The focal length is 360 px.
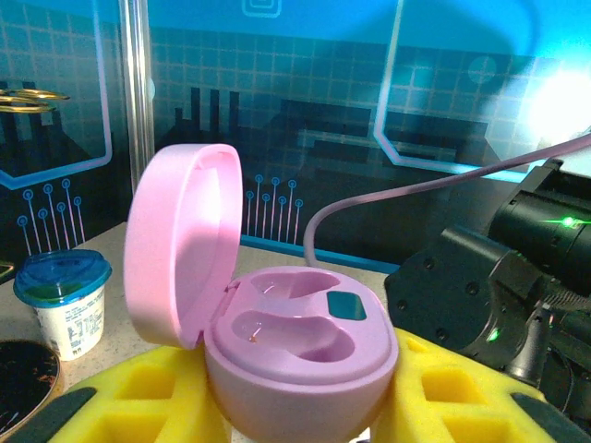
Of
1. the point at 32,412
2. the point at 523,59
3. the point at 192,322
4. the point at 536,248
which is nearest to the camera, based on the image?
the point at 192,322

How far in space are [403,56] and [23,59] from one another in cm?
59.9

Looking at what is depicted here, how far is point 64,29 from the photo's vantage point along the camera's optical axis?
1.901ft

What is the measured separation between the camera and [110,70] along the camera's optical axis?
26.91 inches

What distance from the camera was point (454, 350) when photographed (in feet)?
0.549

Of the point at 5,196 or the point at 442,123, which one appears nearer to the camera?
the point at 5,196

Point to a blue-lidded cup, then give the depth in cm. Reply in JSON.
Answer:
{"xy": [57, 295], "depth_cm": 38.0}

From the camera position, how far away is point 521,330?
0.623ft

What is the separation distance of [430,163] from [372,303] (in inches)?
25.22

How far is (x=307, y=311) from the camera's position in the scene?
79 mm

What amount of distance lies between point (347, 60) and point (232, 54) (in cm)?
22.2

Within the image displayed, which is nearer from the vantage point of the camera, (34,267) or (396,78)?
(34,267)

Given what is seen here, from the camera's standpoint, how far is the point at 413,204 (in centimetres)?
70.0

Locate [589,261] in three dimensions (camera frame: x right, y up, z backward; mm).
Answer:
(166, -23, -200)

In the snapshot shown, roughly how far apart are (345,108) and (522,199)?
47.7 cm

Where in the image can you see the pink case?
(305, 355)

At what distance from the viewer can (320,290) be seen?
3.99 inches

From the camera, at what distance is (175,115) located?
0.759 metres

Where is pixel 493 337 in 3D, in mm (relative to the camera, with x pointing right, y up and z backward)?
(94, -55, -170)
